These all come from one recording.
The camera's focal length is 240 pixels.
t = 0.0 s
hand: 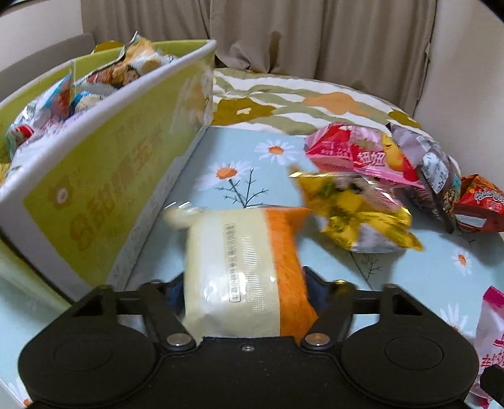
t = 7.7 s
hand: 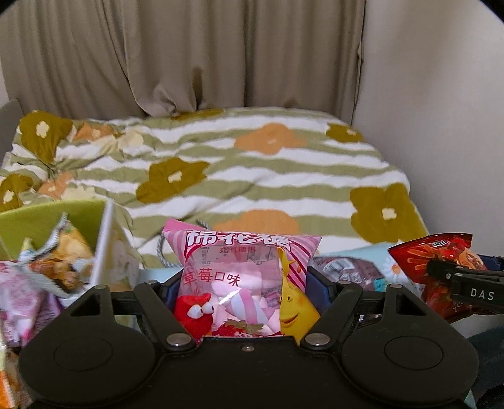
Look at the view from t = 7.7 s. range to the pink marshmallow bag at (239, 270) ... 4.8 inches
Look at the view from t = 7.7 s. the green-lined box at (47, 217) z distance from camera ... 8.8 inches
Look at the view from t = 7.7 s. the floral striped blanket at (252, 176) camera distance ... 28.4 inches
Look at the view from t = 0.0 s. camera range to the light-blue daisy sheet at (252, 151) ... 10.7 inches
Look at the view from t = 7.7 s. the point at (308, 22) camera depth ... 33.2 inches
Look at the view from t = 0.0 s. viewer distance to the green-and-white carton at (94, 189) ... 3.9 inches
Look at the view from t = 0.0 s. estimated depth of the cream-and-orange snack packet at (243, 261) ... 4.9 inches
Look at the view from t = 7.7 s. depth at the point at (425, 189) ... 29.8 inches
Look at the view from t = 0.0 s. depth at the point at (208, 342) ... 2.4 inches
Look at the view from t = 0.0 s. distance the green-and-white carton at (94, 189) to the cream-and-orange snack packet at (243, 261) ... 3.4 inches
